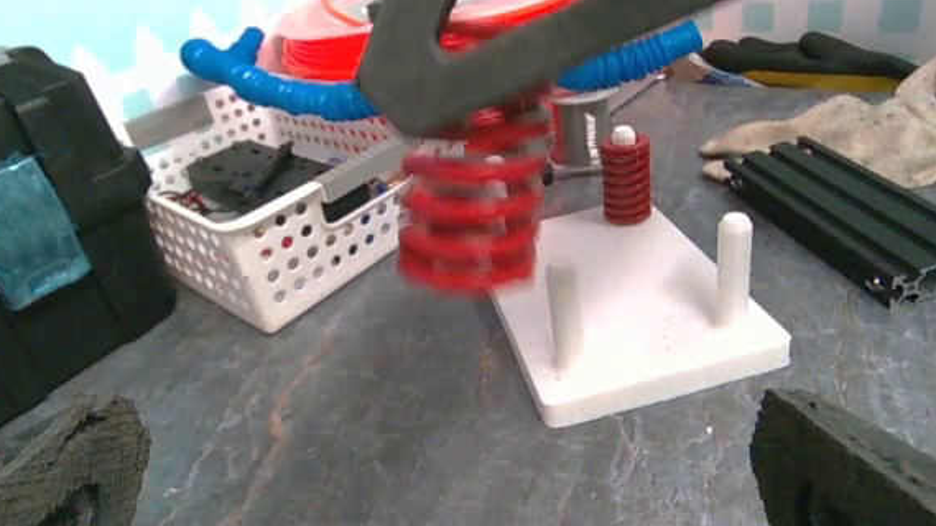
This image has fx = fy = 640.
Could you tell me whether the large red spring at [624, 150] would fit into a gap 1.2 cm wide? Write 1 for yes and 0 for no.
0
Which is at less depth: the white base plate at [653, 347] or the large red spring at [624, 150]?
the white base plate
Sanity check: how long is the large red spring at [624, 150] really (cm)?
6.1 cm
Where along the depth axis is the white basket at [268, 263], counting from the camera (cm)?
38.1 cm
